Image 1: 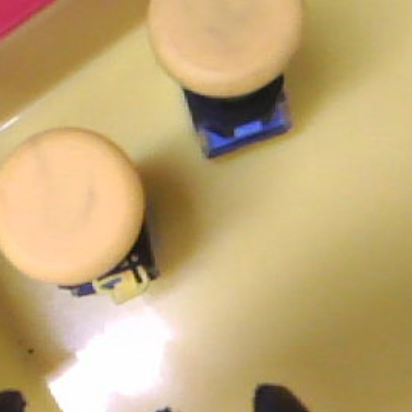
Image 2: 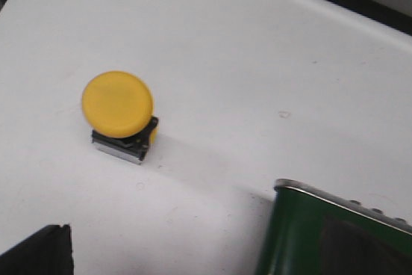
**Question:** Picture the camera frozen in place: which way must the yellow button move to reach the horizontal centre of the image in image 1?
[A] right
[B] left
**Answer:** A

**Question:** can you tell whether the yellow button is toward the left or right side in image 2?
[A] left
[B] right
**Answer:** A

